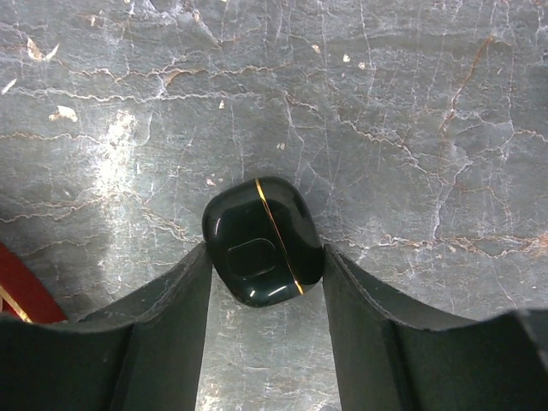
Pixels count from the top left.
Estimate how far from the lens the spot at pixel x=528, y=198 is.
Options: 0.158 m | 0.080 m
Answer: 0.158 m
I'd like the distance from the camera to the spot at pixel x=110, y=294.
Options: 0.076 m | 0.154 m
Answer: 0.154 m
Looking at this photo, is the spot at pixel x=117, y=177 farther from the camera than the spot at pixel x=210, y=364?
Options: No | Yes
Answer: No
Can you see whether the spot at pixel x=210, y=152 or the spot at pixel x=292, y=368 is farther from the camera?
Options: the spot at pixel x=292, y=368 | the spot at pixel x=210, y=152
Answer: the spot at pixel x=292, y=368
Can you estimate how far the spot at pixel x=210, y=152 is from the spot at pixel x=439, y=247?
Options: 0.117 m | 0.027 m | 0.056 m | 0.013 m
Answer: 0.117 m
